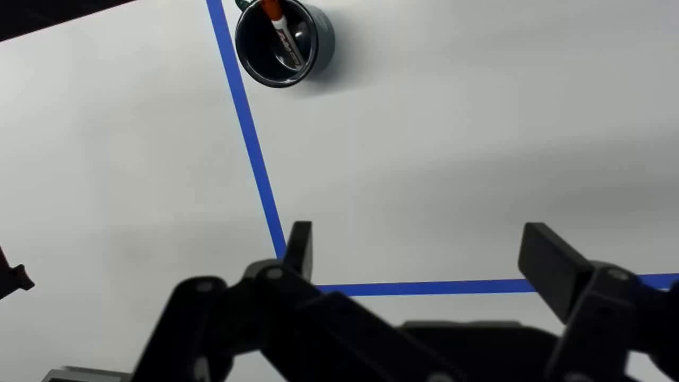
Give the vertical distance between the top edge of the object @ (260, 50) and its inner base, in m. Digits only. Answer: 0.080
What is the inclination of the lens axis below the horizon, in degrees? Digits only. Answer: 64
